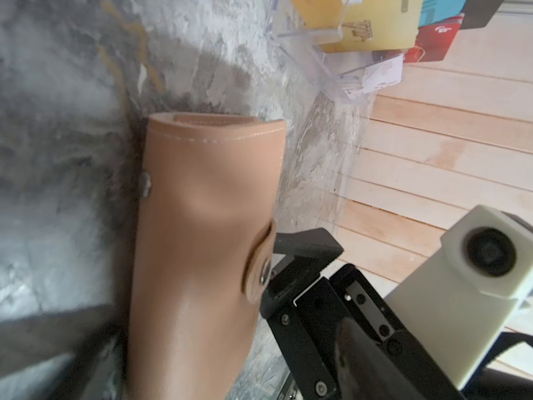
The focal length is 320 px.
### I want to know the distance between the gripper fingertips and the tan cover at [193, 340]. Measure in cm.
approximately 1.0 cm

